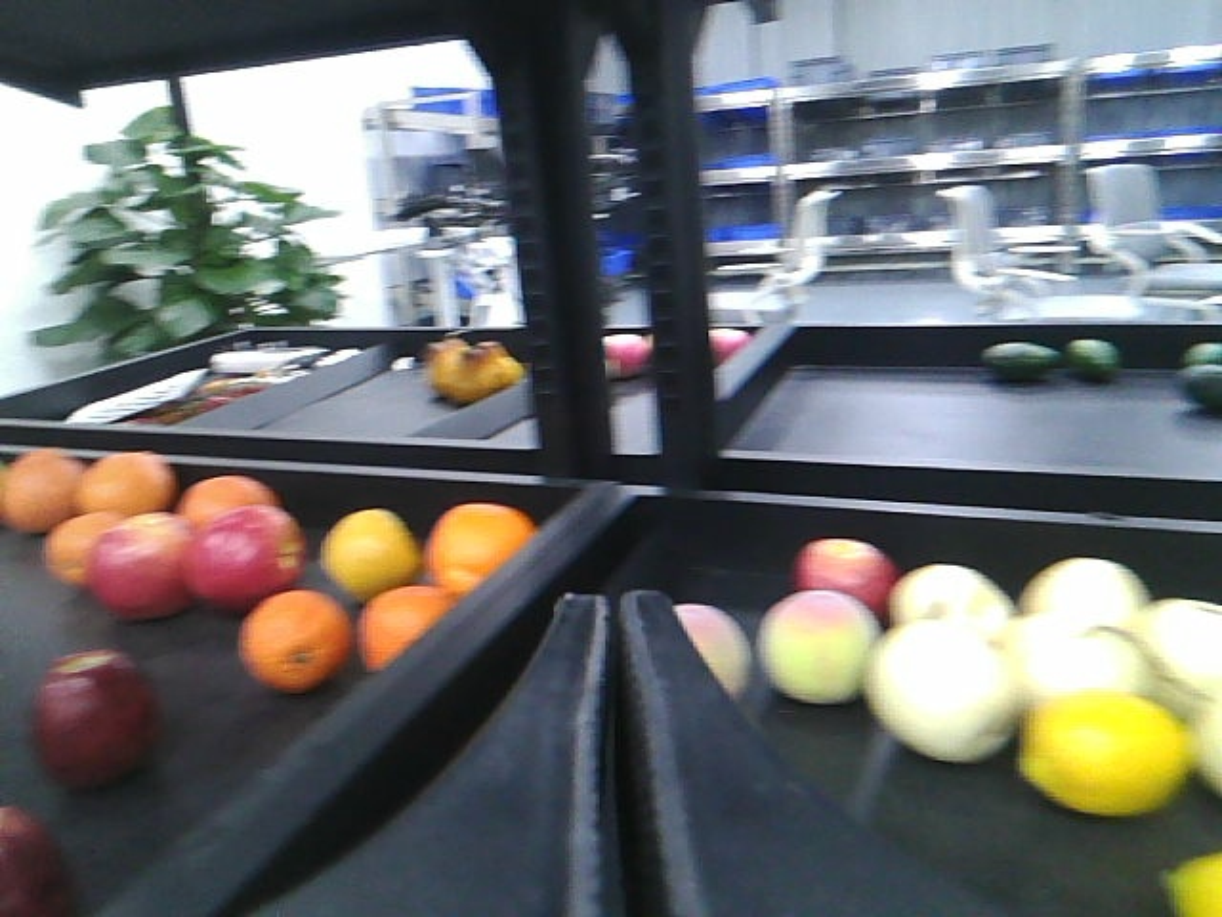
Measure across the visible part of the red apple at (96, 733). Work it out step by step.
Real span ≈ 8.4 cm
Endpoints: (96, 650), (96, 786)
Span in the image = 786 - 650 = 136 px
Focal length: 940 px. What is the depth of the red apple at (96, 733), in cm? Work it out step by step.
Depth = focal length * real span / span in the image = 940 * 8.4 / 136 = 58.1 cm
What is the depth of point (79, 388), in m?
1.656
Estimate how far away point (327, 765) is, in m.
0.509
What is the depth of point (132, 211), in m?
2.791
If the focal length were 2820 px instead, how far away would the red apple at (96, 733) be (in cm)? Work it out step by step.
Depth = focal length * real span / span in the image = 2820 * 8.4 / 136 = 174.2 cm
